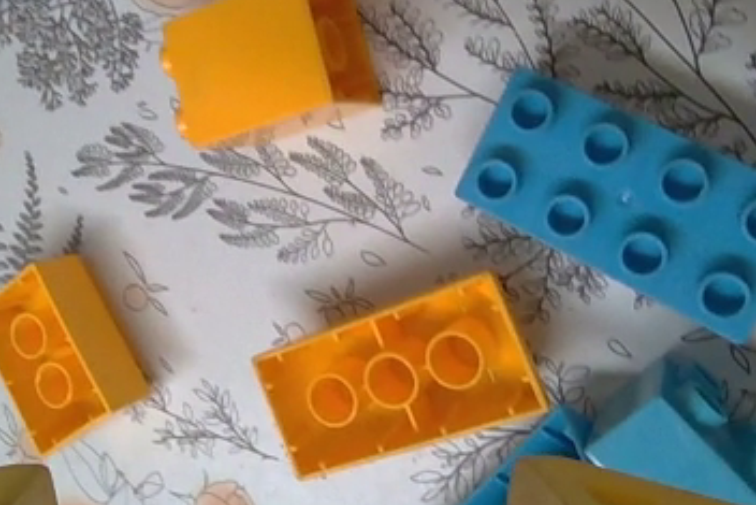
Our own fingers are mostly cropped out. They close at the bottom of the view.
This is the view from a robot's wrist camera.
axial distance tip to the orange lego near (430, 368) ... 3.2 inches
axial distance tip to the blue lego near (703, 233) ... 2.8 inches
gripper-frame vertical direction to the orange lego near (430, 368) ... down
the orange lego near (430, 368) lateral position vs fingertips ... right: 1.4 inches
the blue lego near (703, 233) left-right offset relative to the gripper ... right: 3.3 inches
